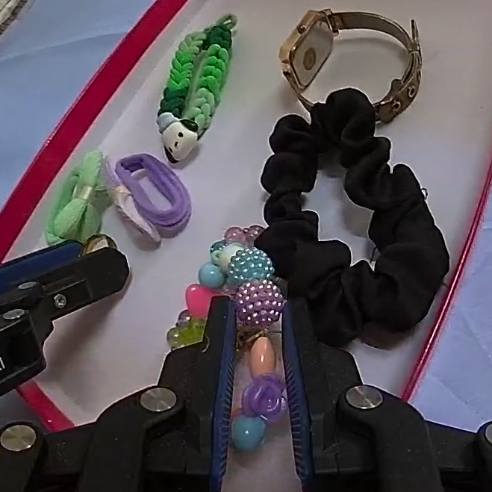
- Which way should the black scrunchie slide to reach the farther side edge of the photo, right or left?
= left
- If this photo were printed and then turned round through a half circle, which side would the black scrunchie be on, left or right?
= left
